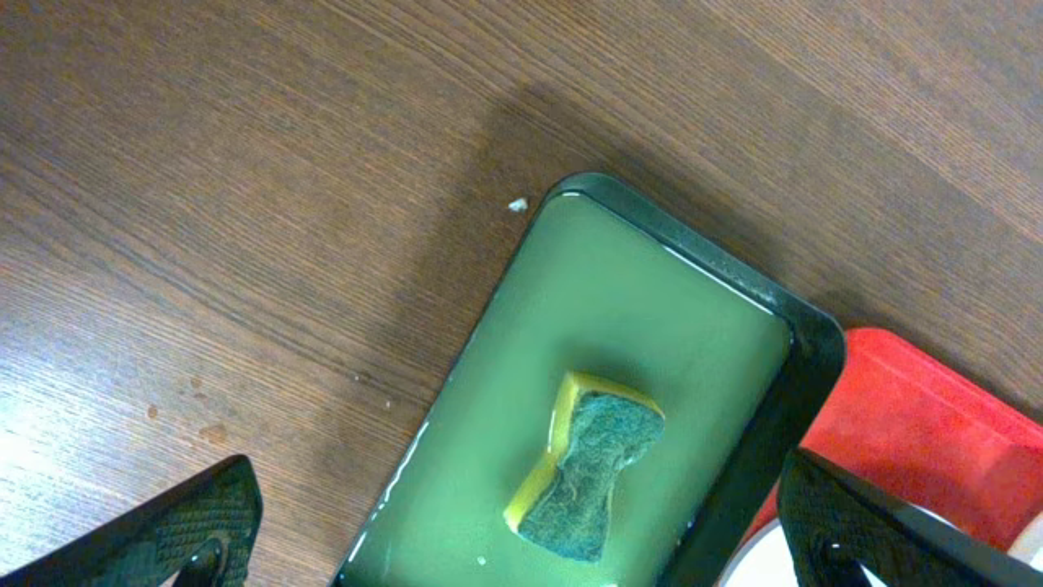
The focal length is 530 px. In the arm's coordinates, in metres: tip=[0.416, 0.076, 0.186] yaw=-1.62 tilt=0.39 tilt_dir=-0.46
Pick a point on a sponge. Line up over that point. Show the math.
Sponge: pixel (607, 421)
Spot straight below the gripper: (463, 320)
Error right in the picture ~ 0.075 m
Error up in the picture ~ -0.051 m
Picture right, in the arm's axes = (cos(yaw), sin(yaw)) = (cos(-1.62), sin(-1.62)) = (-0.049, -0.999)
Picture up, in the arm's axes = (-sin(yaw), cos(yaw)) = (0.999, -0.049)
Move = error right * picture right + error up * picture up = 0.075 * (-0.049, -0.999) + (-0.051) * (0.999, -0.049) = (-0.055, -0.072) m
Goal = tip + move = (0.416, 0.076) + (-0.055, -0.072) = (0.361, 0.004) m
Length of the move = sqrt((-0.055)**2 + (-0.072)**2) = 0.091 m
Lined up already (within 0.02 m)? 0.091 >= 0.02, so no
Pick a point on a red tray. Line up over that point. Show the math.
Red tray: pixel (915, 429)
Spot straight below the gripper: (463, 320)
Error right in the picture ~ 0.294 m
Error up in the picture ~ -0.077 m
Picture right, in the arm's axes = (cos(yaw), sin(yaw)) = (cos(-1.62), sin(-1.62)) = (-0.049, -0.999)
Picture up, in the arm's axes = (-sin(yaw), cos(yaw)) = (0.999, -0.049)
Move = error right * picture right + error up * picture up = 0.294 * (-0.049, -0.999) + (-0.077) * (0.999, -0.049) = (-0.091, -0.290) m
Goal = tip + move = (0.416, 0.076) + (-0.091, -0.290) = (0.325, -0.214) m
Length of the move = sqrt((-0.091)**2 + (-0.290)**2) = 0.304 m
Lined up already (within 0.02 m)? 0.304 >= 0.02, so no
